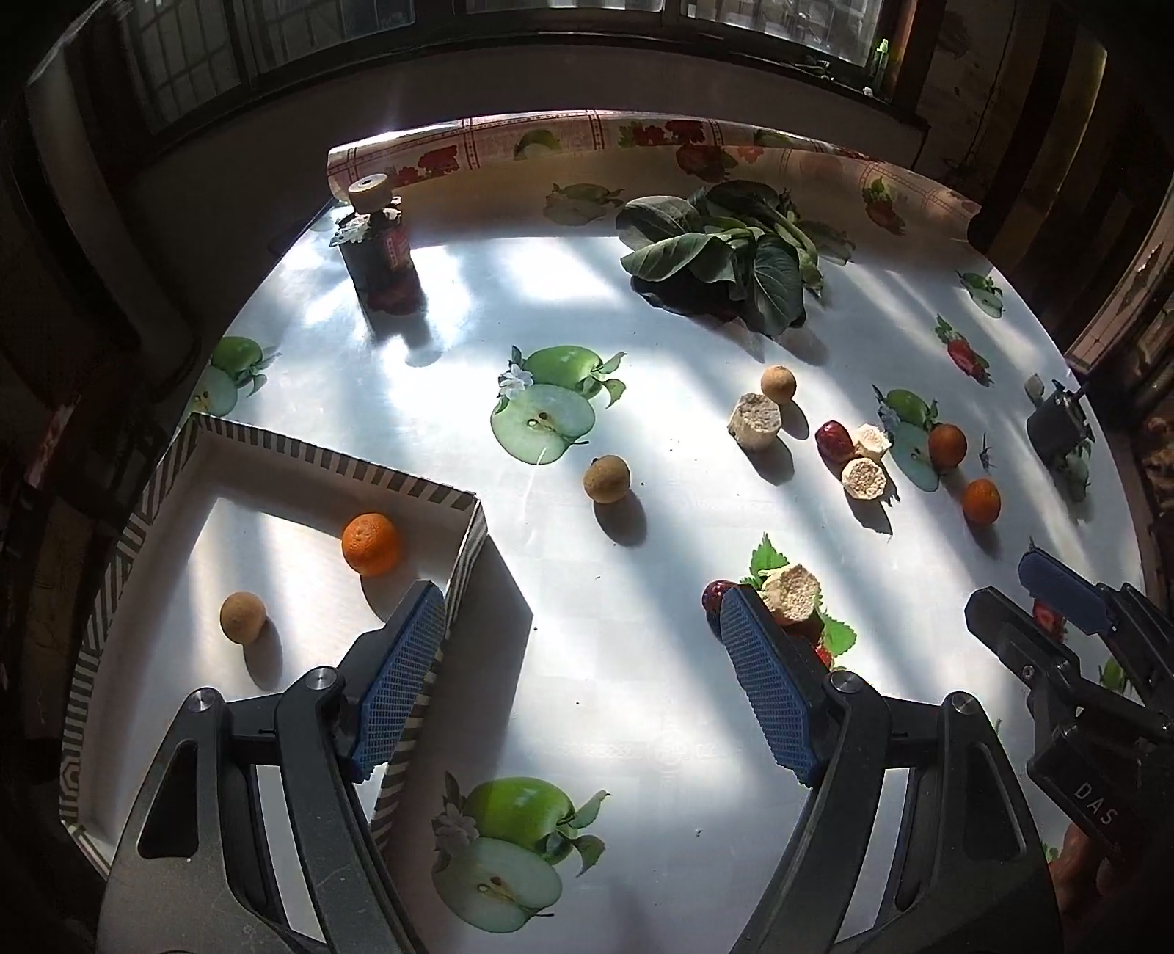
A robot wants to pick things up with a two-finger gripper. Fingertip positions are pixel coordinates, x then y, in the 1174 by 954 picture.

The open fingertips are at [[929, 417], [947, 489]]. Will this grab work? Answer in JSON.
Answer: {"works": true}

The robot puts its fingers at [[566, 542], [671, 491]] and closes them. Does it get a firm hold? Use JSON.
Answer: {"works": false, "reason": "slips"}

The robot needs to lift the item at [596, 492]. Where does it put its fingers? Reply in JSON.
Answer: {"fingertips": [[565, 481], [649, 493]]}

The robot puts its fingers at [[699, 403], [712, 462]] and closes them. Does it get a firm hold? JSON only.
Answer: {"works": false, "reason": "misses"}

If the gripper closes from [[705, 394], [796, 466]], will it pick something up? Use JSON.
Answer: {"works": true}

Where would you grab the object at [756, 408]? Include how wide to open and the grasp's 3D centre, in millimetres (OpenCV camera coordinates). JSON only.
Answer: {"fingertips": [[715, 407], [787, 451]], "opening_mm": 51, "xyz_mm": [102, -30, 257]}

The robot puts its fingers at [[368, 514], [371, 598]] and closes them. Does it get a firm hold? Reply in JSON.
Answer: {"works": true}

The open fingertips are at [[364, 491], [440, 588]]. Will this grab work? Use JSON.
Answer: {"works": false, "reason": "blocked"}

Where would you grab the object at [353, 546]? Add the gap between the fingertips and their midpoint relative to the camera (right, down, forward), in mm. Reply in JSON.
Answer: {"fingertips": [[337, 537], [429, 571]], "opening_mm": 59, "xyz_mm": [-104, 38, 215]}

